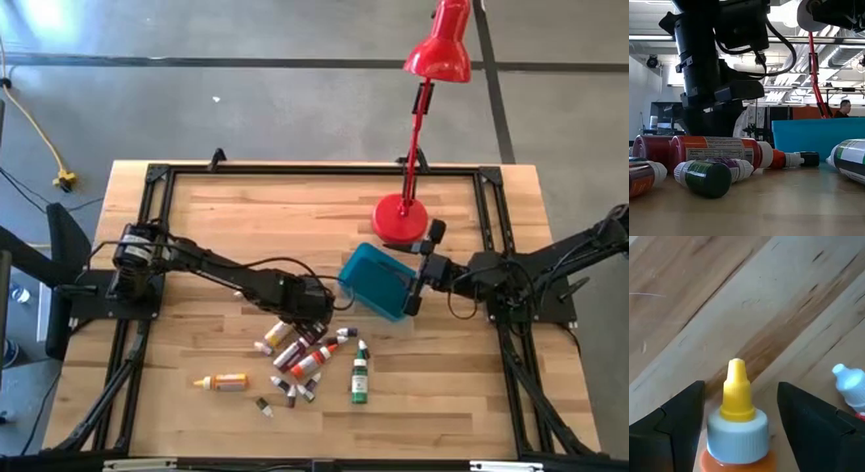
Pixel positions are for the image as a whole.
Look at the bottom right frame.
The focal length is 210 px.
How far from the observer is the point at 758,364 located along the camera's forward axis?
0.11 m

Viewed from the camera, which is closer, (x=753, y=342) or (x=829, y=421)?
(x=829, y=421)

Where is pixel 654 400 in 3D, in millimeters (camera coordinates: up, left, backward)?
(-24, 47, -103)

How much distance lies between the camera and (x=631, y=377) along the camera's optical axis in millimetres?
100

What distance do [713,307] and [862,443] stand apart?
0.08 metres

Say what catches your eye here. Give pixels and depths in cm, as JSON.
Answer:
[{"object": "orange bottle", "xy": [734, 432], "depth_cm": 8.7}]

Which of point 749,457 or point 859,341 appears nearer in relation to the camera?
point 749,457

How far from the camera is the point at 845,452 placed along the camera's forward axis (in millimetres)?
61

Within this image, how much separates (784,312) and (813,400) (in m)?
0.04

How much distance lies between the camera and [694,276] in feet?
0.32

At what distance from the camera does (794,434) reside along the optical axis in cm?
9.0

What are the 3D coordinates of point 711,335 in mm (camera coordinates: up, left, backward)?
(9, 18, -104)

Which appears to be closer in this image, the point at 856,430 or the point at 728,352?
the point at 856,430

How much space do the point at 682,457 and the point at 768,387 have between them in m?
0.06

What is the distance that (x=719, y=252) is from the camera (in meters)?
0.10

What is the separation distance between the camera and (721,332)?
0.343ft

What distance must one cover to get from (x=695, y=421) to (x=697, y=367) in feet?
0.10

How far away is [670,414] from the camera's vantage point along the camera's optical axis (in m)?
0.07
